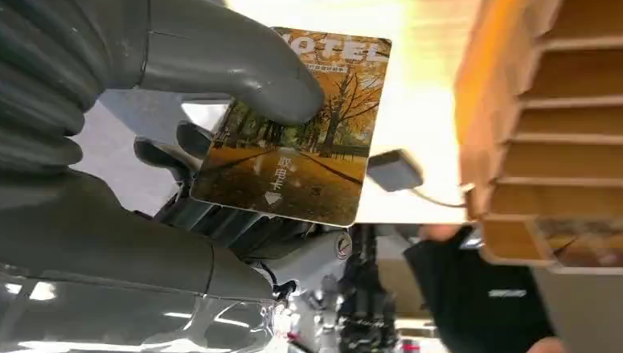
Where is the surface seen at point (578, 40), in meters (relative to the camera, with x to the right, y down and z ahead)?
(0.118, -0.060, 0.149)

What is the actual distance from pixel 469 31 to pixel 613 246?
0.169m

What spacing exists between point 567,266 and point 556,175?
0.171ft

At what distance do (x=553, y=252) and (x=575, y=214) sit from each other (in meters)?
0.029

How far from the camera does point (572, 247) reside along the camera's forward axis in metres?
0.200

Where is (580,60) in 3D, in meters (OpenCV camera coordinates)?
(0.140, -0.060, 0.175)

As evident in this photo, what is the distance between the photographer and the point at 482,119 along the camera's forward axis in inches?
8.69

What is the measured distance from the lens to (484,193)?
0.714 ft

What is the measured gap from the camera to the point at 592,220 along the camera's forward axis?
0.676 ft

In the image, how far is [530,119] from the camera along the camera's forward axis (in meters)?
0.184

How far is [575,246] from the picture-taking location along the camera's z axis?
0.200 meters

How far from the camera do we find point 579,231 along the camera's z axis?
0.205m

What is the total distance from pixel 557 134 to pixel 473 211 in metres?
0.076

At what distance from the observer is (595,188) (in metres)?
0.213

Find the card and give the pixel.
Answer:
(295,131)
